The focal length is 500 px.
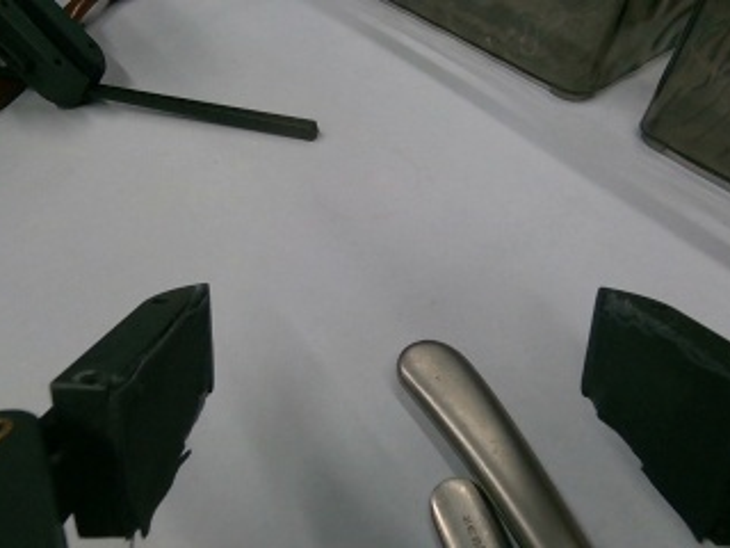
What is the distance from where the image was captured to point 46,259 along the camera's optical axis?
164mm

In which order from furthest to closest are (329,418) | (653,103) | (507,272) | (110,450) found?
1. (653,103)
2. (507,272)
3. (329,418)
4. (110,450)

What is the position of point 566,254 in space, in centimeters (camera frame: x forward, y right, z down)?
(15.6, 6.3, -0.6)

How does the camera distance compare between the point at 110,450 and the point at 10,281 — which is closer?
the point at 110,450

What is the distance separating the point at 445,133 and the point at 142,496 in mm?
166

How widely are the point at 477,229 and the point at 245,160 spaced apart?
92 mm

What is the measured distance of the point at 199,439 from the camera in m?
0.124

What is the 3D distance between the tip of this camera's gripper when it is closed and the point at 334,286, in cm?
4.2

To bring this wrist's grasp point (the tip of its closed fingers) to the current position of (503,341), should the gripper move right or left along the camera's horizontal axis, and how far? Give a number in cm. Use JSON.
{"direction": "right", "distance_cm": 3.3}

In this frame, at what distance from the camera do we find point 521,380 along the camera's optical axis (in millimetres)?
131

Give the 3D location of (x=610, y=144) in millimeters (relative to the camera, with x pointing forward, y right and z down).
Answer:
(186, 91, -48)

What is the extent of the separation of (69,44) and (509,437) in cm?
22.5

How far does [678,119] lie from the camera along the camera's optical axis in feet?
0.565

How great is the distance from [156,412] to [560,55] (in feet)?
0.642

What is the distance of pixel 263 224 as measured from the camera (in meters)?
0.169

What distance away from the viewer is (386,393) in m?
0.130

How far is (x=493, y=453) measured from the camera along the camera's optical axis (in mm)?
116

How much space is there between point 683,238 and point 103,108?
23.2 cm

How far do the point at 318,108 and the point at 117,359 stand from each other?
0.166 m

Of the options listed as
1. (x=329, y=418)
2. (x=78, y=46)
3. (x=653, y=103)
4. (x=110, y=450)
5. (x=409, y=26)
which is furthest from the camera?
(x=409, y=26)

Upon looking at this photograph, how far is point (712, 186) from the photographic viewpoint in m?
0.171

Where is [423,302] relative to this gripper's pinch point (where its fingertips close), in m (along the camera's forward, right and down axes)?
(0.034, 0.012, 0.002)

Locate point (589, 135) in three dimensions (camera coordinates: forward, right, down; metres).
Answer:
(0.189, 0.085, -0.052)

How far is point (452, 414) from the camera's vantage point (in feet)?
0.400

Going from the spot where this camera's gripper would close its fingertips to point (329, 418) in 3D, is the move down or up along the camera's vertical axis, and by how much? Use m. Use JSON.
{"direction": "down", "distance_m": 0.030}

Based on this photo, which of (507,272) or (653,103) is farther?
(653,103)

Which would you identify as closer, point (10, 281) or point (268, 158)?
point (10, 281)
